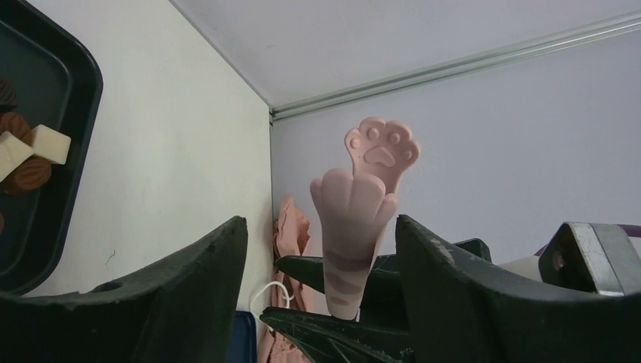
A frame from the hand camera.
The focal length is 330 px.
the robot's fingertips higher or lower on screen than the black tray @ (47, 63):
lower
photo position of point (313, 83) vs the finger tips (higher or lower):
higher
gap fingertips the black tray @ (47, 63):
13.1 in
